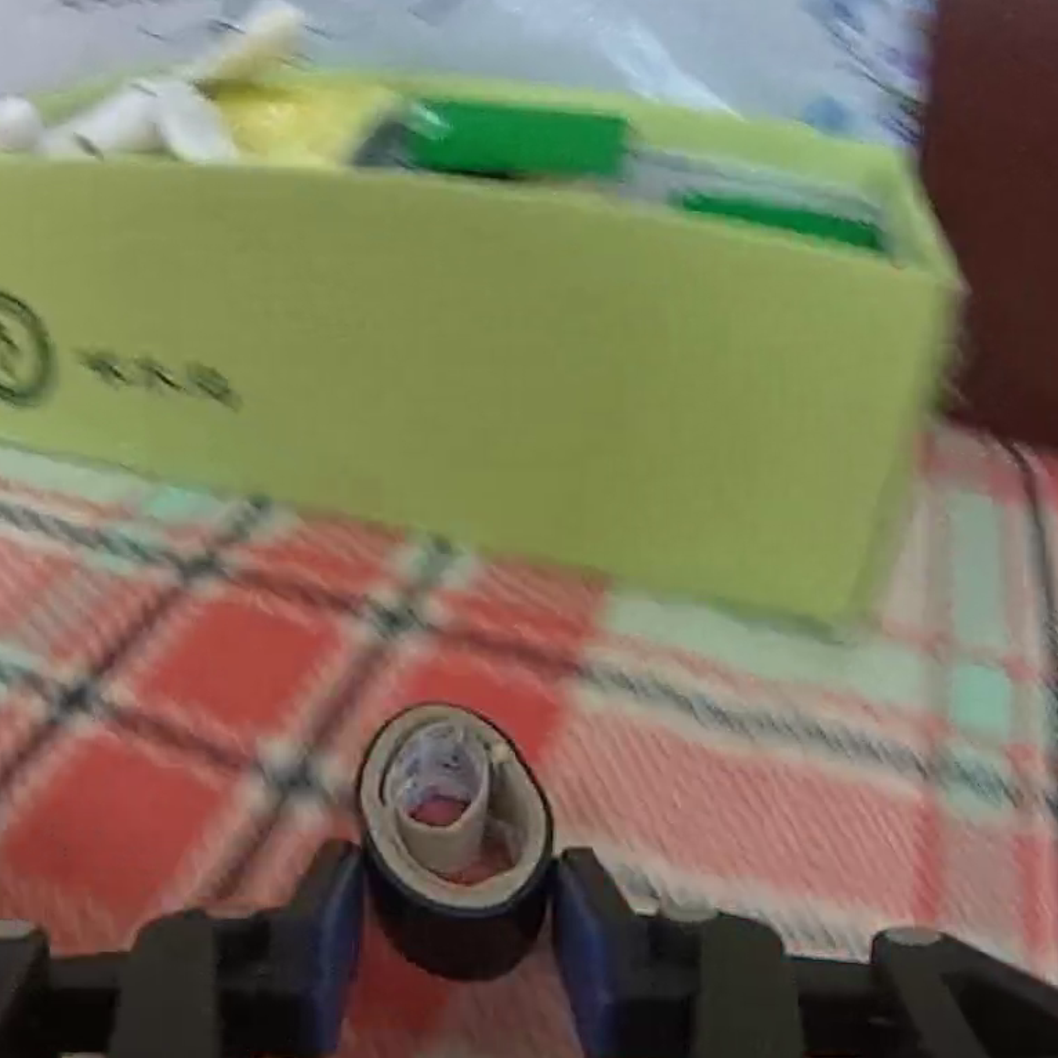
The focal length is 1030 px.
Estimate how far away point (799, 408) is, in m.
0.196
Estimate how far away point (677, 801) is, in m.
0.189
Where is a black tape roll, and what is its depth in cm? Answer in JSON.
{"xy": [475, 931], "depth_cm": 13.2}
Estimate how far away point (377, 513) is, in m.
0.250
